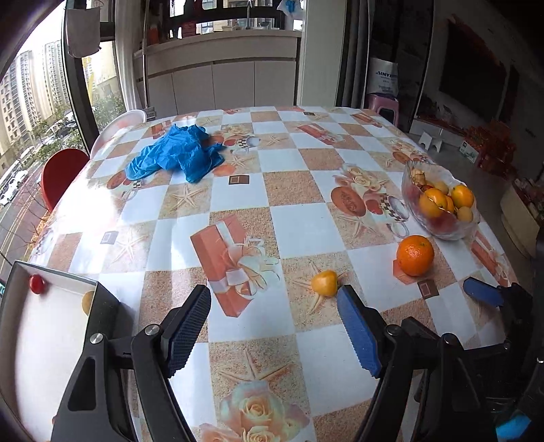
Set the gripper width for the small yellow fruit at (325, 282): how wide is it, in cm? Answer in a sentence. The width of the small yellow fruit at (325, 282) is 2.1 cm.
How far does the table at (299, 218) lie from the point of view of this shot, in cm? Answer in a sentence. The table at (299, 218) has a depth from the camera of 21.4 cm.
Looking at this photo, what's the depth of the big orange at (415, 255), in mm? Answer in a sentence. From where the picture was taken, the big orange at (415, 255) is about 156 mm away.
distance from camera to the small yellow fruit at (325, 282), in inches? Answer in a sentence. The small yellow fruit at (325, 282) appears at a camera distance of 5.9 in.
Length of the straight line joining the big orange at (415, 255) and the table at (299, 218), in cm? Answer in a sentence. Measured point to point, the big orange at (415, 255) and the table at (299, 218) are 12.1 cm apart.
